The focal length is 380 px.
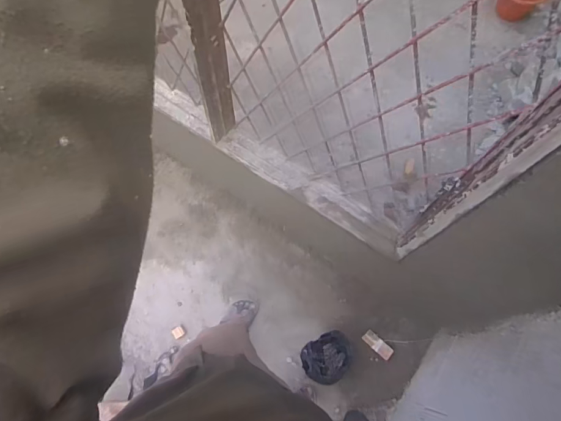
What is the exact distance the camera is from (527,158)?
62.8cm

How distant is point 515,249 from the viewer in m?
1.045

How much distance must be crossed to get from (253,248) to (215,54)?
2.845 feet

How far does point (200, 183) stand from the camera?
1.784 meters

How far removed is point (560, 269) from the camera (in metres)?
0.894

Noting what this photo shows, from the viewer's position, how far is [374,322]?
1.552m

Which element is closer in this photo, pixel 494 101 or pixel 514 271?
pixel 514 271

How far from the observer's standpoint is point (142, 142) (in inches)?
4.60

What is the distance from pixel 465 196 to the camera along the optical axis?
0.805m

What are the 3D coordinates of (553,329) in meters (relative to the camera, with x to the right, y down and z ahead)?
(0.633, 0.276, 0.882)

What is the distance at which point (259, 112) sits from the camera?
1221 mm

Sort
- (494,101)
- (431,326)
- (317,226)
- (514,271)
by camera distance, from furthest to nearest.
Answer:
(494,101) > (317,226) > (431,326) > (514,271)

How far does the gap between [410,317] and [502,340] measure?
521 millimetres

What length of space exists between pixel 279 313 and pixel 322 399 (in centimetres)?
36.7

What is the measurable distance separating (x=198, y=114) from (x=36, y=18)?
1395 millimetres

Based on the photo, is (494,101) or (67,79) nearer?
(67,79)

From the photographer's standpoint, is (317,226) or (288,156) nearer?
(288,156)

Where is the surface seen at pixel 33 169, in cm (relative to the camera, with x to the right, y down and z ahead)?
(-6.1, -1.0, 9.5)

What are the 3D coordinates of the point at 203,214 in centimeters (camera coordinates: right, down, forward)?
(-35.1, 1.8, 174.1)

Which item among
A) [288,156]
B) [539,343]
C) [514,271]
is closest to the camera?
[539,343]

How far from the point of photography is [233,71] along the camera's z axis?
3.749 feet

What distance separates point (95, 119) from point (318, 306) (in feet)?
5.434

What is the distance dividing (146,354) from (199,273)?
1.229 feet
